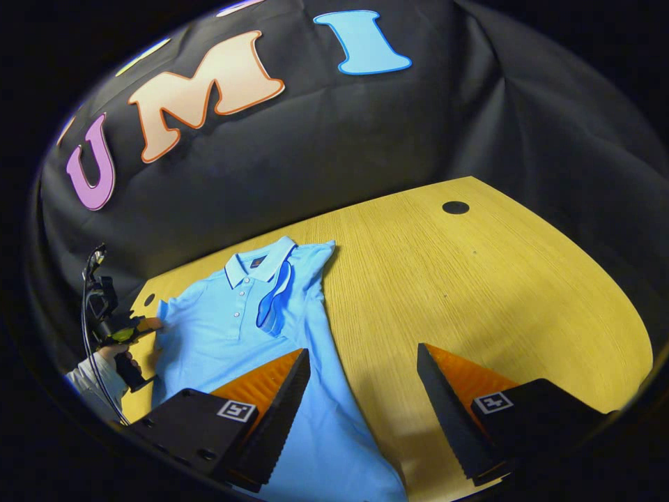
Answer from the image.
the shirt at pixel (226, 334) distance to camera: 28.5 cm
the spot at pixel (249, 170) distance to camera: 41.8 cm
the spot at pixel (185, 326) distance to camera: 32.1 cm
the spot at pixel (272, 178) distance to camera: 43.8 cm
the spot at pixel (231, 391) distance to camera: 8.1 cm
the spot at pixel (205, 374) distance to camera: 22.9 cm
